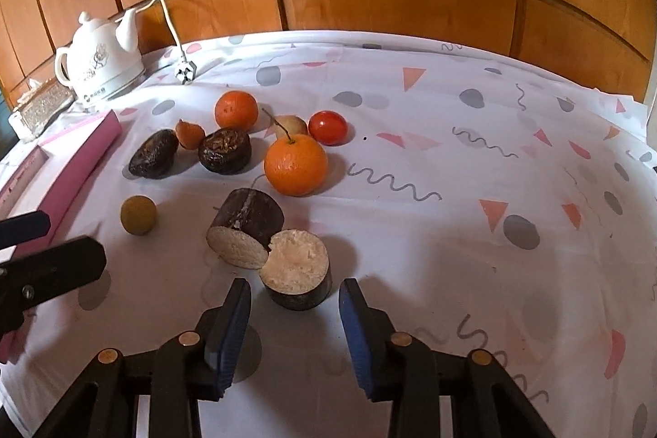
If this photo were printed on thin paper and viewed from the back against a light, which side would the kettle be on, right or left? right
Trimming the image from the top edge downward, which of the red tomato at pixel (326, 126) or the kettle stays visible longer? the red tomato
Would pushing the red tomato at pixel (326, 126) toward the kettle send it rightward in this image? no
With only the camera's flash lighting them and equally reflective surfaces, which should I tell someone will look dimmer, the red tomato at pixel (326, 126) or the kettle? the kettle
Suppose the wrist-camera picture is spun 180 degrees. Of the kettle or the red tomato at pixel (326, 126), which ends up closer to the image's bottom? the kettle
